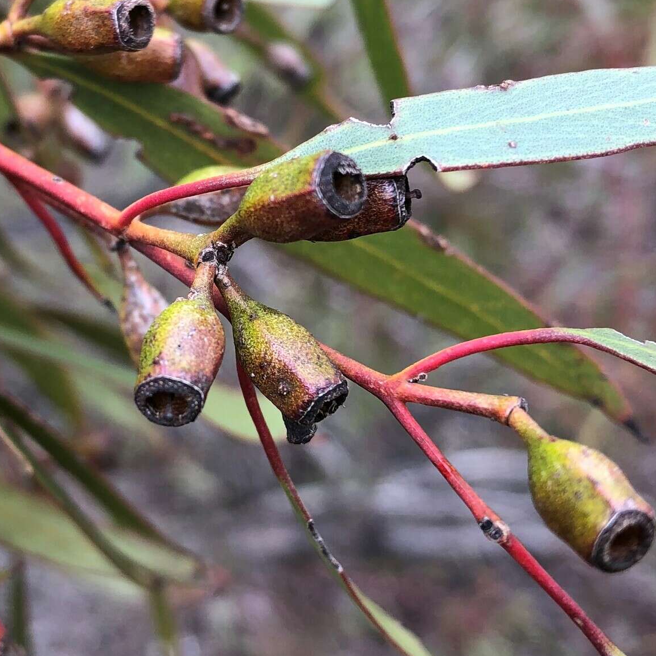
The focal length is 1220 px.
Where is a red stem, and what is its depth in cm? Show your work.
Location: (184, 193)
Edge pixels: (118, 214), (257, 169)
Span in the image = √((257 - 118)² + (214 - 169)²) = 146 px
Real span ≈ 1.2 cm
Depth = focal length × real span / span in the image = 1220 × 1.2 / 146 = 10.0 cm
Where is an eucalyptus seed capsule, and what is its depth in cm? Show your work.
Location: (181, 355)
Edge pixels: (160, 423), (209, 253)
Span in the image = √((209 - 160)² + (423 - 253)²) = 177 px
Real span ≈ 1.3 cm
Depth = focal length × real span / span in the image = 1220 × 1.3 / 177 = 9.0 cm
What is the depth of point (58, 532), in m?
0.19
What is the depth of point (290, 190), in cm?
8.6
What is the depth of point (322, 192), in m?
0.09
